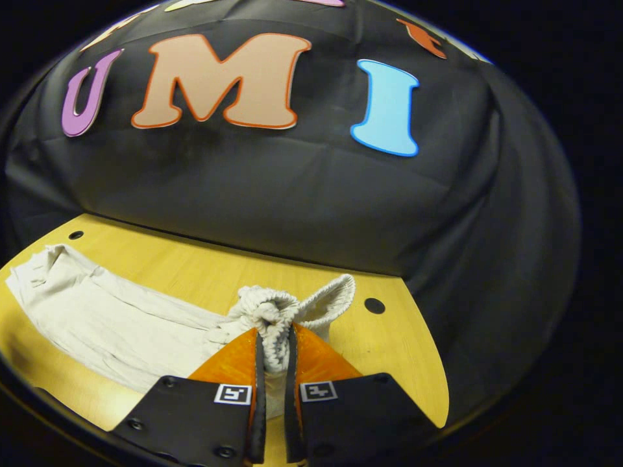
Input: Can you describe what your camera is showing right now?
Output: My gripper is at a bunched part of a cream-coloured cloth item on a yellowish wooden surface, with large colourful letters on a black fabric backdrop behind it.
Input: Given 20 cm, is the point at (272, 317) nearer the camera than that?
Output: yes
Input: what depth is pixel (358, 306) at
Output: 57.3 cm
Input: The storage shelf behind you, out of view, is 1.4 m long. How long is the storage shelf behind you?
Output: The storage shelf behind me is 1.4 m long.
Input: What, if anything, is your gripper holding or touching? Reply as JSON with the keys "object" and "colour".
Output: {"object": "cloth item with a ribbed, bunched part", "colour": "cream"}
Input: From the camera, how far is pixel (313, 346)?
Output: 9.8 cm
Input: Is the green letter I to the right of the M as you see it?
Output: The letter I is to the right of the M, but it's blue, not green.
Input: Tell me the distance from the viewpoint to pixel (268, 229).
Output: 58.3 cm
